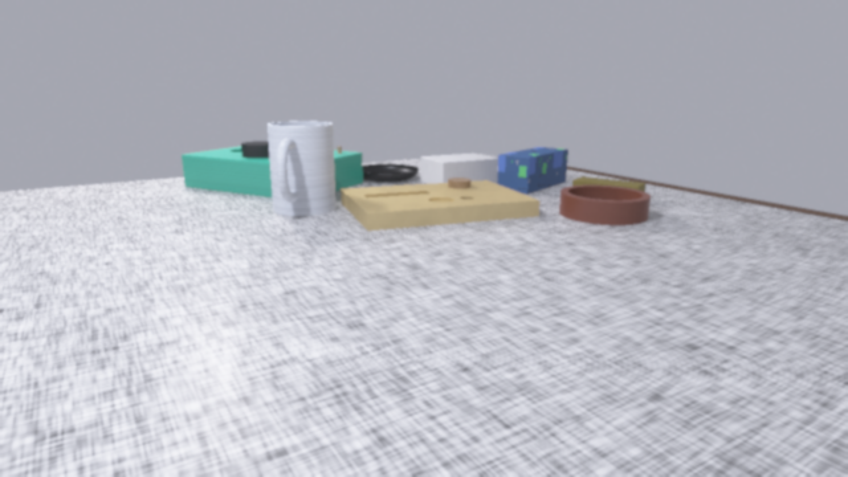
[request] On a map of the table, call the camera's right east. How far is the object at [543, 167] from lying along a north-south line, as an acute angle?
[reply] 38 degrees.
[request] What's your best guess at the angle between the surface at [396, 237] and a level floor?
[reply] 0 degrees.
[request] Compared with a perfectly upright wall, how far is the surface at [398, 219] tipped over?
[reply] 0 degrees.
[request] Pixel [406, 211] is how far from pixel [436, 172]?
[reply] 211mm.
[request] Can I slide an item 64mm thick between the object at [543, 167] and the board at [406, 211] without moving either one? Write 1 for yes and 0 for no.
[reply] 0
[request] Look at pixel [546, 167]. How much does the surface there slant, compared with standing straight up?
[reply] 0 degrees.
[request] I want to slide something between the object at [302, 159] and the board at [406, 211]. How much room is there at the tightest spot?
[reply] 9mm.
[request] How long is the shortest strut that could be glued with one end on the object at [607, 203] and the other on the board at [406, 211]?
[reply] 25mm.
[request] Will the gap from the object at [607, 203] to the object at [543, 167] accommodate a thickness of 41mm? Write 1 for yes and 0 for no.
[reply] 1
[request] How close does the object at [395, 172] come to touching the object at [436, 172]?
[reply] 9mm.
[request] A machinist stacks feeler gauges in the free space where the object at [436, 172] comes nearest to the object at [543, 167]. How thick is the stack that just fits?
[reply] 22mm.
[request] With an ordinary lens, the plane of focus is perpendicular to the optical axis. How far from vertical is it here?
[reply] 16 degrees.
